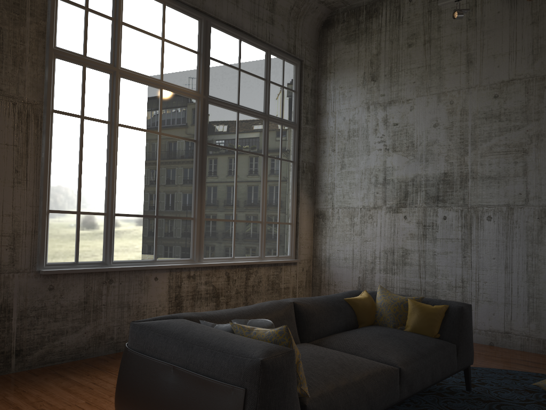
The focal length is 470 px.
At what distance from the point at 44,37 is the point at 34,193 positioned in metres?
1.57

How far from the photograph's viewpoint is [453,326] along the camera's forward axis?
4.17 m

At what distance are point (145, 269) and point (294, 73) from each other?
168 inches

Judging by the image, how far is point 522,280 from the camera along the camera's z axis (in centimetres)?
608

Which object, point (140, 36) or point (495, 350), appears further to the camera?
point (495, 350)

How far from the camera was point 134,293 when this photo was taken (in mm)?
5545

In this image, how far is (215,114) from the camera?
260 inches

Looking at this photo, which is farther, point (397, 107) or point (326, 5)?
point (326, 5)

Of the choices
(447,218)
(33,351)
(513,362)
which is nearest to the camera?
(33,351)

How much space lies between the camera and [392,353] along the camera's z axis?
11.7ft

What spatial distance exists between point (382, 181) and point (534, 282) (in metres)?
2.55

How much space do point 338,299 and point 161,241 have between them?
2539 mm

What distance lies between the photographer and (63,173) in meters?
4.97

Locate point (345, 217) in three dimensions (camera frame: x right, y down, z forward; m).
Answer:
(1.21, -0.05, 7.83)

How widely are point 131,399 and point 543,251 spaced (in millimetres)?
5288

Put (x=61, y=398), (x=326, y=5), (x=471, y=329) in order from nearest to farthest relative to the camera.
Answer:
1. (x=61, y=398)
2. (x=471, y=329)
3. (x=326, y=5)

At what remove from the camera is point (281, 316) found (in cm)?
374

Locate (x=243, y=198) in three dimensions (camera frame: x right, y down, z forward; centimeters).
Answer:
(-43, -33, 704)

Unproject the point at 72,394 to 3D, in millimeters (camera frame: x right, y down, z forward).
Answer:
(-1699, 1475, 4000)

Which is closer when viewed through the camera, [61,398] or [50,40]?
[61,398]

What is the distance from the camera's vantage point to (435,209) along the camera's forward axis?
6855 mm

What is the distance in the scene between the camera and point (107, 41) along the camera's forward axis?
535cm

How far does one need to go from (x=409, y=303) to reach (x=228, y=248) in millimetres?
3147
